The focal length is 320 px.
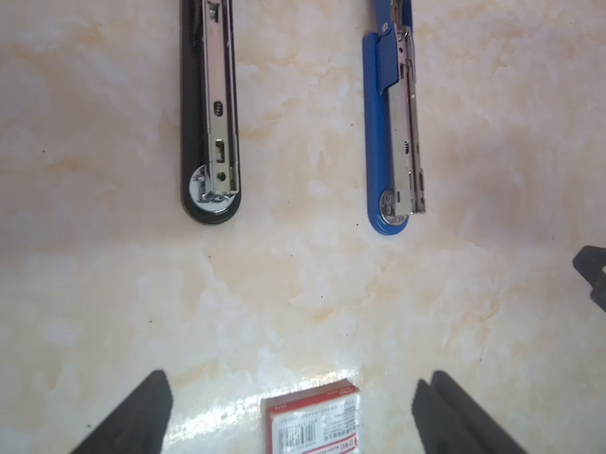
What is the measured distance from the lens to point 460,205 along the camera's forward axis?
298 mm

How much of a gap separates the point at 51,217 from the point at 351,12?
25.2 centimetres

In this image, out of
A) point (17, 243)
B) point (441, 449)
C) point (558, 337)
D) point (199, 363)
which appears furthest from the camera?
point (558, 337)

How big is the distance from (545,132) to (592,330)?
21.5 centimetres

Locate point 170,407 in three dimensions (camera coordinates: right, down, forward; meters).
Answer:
(-0.040, 0.050, 0.100)

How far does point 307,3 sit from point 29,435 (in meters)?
0.31

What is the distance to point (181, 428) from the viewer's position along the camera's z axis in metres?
0.20

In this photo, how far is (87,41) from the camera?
179 mm

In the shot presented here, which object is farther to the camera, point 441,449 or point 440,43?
point 440,43

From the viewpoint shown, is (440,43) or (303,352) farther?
(440,43)

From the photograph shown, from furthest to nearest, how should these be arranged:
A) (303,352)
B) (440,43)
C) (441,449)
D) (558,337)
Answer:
(558,337)
(440,43)
(303,352)
(441,449)

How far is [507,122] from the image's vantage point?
330mm

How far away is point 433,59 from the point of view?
0.29 metres

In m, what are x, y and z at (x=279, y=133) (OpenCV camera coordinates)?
(-0.017, -0.063, 0.227)

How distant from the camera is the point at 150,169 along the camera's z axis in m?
0.19

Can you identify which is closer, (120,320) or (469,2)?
(120,320)

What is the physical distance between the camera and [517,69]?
340mm

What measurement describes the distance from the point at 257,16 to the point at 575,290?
41.7 centimetres

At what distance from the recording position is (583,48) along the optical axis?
39.3 centimetres

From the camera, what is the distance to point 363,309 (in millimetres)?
253

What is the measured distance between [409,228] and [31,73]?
272 mm

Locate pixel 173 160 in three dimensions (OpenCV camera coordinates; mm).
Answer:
(-81, -39, 197)

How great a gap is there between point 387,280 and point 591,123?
35.1 centimetres
